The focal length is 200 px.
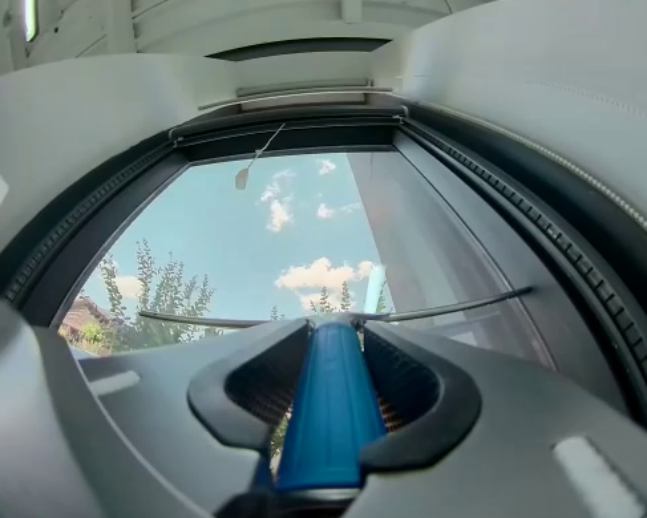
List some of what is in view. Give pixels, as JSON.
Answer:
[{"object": "blade", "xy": [347, 318]}]

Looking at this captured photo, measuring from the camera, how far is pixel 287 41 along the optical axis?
0.77 metres

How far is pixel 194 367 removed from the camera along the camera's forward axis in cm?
5.6

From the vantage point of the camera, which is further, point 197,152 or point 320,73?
point 320,73

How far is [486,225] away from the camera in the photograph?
20.8 centimetres

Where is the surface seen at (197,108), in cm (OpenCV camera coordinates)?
(-49.7, -54.5, 56.6)

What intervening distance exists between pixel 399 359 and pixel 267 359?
0.05 metres

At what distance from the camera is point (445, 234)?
0.31 metres

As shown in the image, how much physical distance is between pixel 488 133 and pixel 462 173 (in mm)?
83

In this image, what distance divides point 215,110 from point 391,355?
103.6 cm

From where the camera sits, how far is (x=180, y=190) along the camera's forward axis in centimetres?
44.5

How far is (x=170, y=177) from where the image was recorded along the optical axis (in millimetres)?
463

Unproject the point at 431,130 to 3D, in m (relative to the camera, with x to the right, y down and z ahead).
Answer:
(0.223, -0.261, 0.327)

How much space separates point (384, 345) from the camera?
0.08 m

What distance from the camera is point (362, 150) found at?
52.2cm

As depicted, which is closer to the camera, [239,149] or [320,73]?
[239,149]

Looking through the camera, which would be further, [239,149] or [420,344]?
[239,149]

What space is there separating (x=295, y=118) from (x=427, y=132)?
12.74 inches
